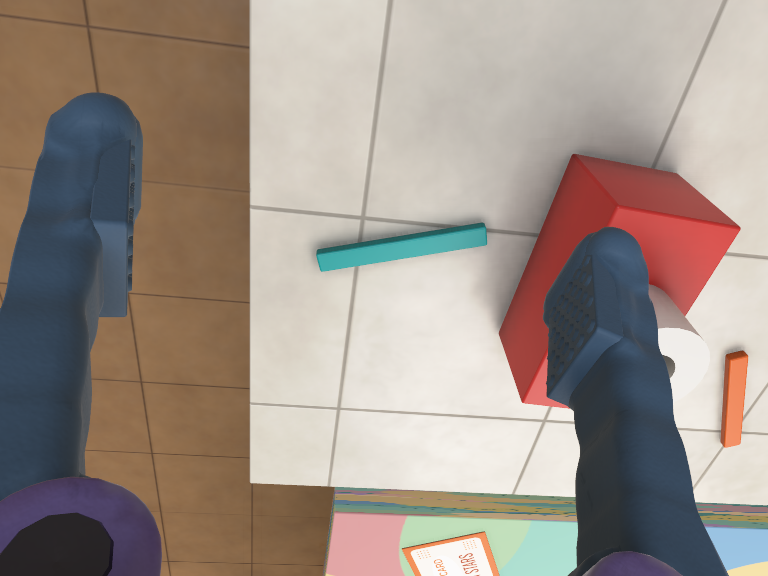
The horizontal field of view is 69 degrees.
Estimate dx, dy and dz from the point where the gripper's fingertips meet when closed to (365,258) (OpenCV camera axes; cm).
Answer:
(-1.1, -0.7, 32.7)

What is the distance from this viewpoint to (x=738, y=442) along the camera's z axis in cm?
62.0

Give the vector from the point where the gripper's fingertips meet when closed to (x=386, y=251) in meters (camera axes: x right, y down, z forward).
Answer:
(0.006, -0.013, 0.324)

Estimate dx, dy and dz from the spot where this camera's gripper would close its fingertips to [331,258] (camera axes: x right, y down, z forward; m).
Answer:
(-0.039, -0.007, 0.325)

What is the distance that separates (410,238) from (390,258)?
0.078ft

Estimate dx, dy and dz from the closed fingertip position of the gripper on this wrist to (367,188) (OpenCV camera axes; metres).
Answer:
(-0.009, -0.060, 0.302)

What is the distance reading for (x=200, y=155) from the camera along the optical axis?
1.178 meters

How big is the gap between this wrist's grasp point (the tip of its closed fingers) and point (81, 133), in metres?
0.061

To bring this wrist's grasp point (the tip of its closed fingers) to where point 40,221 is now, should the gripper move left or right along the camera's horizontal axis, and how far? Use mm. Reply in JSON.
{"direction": "left", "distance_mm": 49}

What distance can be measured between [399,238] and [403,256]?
1.6 cm

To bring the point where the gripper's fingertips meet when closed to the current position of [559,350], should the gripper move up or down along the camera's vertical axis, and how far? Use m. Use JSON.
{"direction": "down", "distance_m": 0.031}

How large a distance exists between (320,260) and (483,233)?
13.4cm

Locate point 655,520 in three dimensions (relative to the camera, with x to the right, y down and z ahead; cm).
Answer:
(3.8, 3.2, 7.8)

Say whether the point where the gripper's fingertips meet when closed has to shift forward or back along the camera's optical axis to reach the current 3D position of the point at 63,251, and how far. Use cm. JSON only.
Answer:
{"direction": "back", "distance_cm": 5.1}

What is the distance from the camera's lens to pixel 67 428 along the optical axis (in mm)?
64

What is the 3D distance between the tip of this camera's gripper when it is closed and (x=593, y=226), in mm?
286

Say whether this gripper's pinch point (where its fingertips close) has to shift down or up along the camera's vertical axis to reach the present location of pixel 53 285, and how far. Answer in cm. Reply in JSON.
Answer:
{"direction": "down", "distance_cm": 1.7}

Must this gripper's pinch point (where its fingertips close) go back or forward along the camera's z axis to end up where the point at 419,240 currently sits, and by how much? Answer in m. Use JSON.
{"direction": "forward", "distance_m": 0.319}

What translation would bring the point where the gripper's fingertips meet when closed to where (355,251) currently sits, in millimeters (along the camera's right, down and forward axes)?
(-19, -12, 322)

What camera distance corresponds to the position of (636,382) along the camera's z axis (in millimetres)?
100
